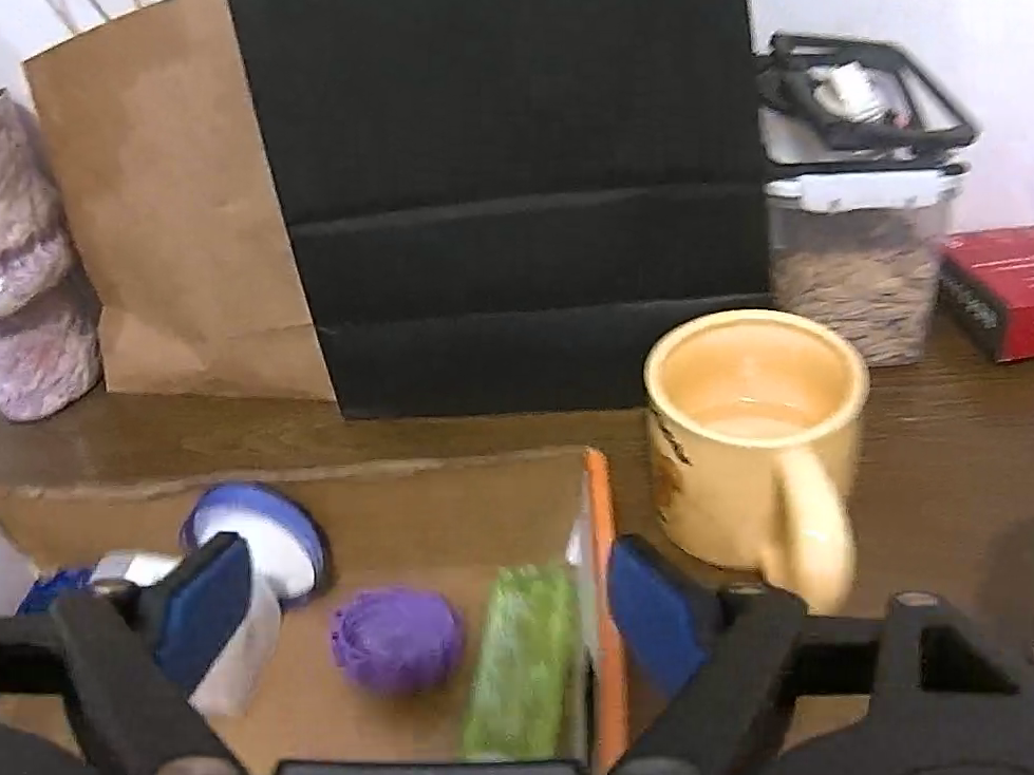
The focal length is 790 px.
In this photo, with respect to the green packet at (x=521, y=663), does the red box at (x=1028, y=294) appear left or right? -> Right.
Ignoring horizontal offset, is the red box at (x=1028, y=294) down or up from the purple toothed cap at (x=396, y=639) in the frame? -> Up.
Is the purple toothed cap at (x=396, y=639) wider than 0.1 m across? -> No.
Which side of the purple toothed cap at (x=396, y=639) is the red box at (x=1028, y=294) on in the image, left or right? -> Right.
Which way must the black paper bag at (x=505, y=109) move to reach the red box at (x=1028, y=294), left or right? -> Right.
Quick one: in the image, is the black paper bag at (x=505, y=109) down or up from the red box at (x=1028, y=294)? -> Up.
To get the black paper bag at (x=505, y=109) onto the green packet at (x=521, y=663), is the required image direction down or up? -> Down.
